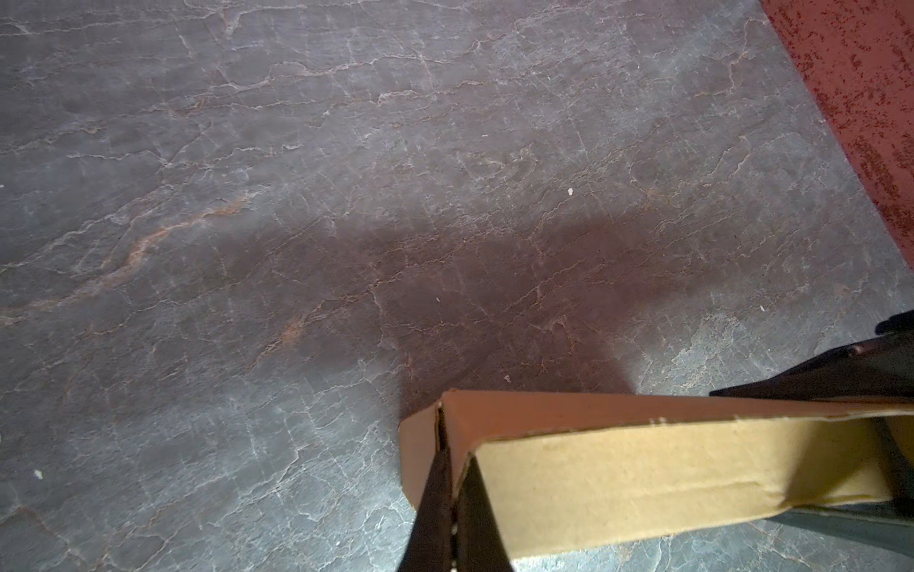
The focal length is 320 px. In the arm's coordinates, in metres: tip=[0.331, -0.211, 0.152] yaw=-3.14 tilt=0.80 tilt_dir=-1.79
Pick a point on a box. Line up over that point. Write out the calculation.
Box: pixel (618, 475)
Going straight down, the gripper lands at: (405, 425)
Gap right in the picture: about 0.058 m
Gap up in the picture: about -0.005 m
Picture right, in the arm's axes = (cos(yaw), sin(yaw)) = (cos(-3.14), sin(-3.14)) = (-1.000, -0.002)
Picture up, in the arm's axes = (-sin(yaw), cos(yaw)) = (0.002, -1.000)
Move = gap right * picture right + gap up * picture up = 0.058 * (-1.000, -0.002) + (-0.005) * (0.002, -1.000) = (-0.058, 0.005) m
New position = tip + move = (0.331, -0.211) + (-0.058, 0.005) = (0.273, -0.206) m
Length of the move = sqrt((-0.058)^2 + 0.005^2) = 0.058 m
Lined up already (within 0.02 m)? 0.058 >= 0.02, so no
